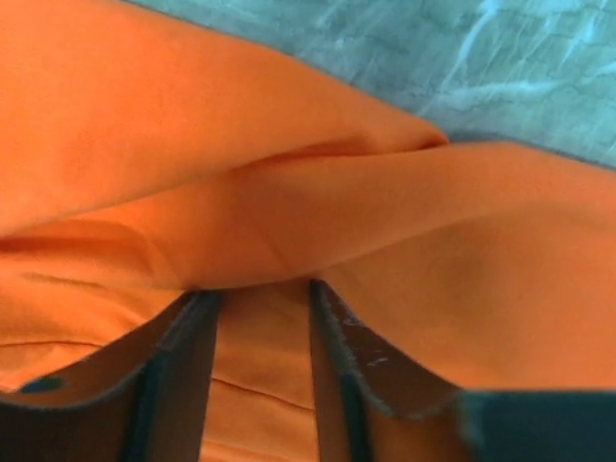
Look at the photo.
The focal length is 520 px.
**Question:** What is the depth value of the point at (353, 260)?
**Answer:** Somewhere near 14.7 cm.

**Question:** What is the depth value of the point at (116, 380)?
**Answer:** Somewhere near 7.5 cm.

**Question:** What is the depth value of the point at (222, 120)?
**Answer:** Somewhere near 11.8 cm.

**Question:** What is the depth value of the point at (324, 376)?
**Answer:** Somewhere near 10.1 cm.

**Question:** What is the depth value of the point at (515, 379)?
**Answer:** Somewhere near 17.3 cm.

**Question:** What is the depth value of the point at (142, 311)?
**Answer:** Somewhere near 14.2 cm.

